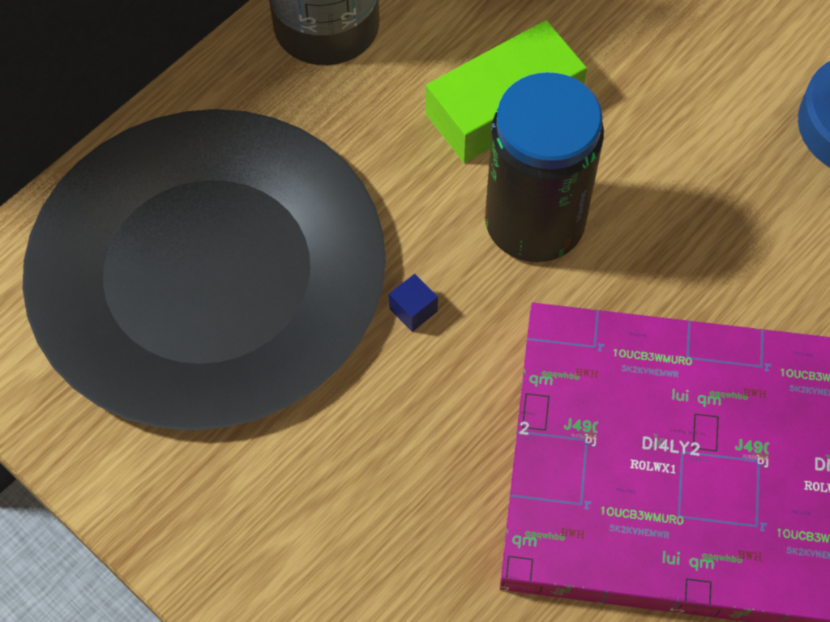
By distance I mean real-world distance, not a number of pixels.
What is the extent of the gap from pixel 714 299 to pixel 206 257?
1.252 feet

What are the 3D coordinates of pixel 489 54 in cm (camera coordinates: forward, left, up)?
(110.5, -5.8, 19.9)

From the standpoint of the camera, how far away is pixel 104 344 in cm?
103.4

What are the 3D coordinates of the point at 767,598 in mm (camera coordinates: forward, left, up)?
(929, -231, -188)

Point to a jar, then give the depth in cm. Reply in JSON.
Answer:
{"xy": [542, 166], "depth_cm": 95.0}

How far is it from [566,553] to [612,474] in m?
0.07

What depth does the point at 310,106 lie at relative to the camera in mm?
1135

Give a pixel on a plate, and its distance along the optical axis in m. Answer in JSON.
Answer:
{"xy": [203, 269], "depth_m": 1.067}

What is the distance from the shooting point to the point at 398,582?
0.97 meters

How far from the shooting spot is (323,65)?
1152 mm

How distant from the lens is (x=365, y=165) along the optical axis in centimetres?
111.0

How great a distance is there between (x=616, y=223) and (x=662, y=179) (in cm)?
5.4

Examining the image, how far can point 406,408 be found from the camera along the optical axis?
1021 mm

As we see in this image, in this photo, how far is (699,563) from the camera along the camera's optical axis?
0.94 m

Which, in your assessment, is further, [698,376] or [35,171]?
[35,171]

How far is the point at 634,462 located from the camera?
0.97 m

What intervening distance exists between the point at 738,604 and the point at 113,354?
0.47 meters

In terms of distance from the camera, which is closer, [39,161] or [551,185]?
[551,185]

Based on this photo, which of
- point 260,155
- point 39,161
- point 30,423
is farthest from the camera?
point 39,161
